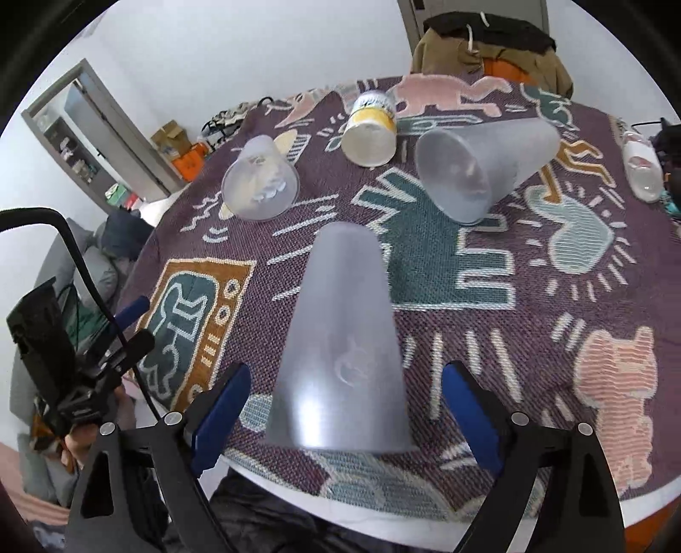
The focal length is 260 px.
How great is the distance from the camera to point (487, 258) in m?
0.196

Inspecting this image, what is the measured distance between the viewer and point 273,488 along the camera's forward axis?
159 millimetres

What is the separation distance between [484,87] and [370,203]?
13.70 inches

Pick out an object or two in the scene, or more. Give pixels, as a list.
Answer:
- tall frosted plastic cup (341,353)
- small bottle (641,170)

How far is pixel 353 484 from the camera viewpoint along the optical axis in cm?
14.7

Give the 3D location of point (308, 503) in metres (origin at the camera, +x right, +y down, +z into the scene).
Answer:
(-0.027, 0.159, 0.150)

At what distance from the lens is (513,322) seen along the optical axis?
0.542ft

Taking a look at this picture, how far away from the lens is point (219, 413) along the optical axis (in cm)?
7.7

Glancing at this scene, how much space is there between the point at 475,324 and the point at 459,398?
0.330 feet

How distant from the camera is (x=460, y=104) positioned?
32.7 cm

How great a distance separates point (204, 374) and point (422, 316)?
0.686 ft

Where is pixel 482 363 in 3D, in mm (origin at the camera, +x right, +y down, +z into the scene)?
(97, 50, 163)

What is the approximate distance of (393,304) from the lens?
20.4 cm

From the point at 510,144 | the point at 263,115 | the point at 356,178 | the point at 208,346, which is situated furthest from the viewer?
the point at 263,115

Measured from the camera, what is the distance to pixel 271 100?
4.850 feet

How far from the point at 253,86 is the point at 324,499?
7.180ft

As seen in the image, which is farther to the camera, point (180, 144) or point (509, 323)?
point (180, 144)

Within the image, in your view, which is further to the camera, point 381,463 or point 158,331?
point 158,331
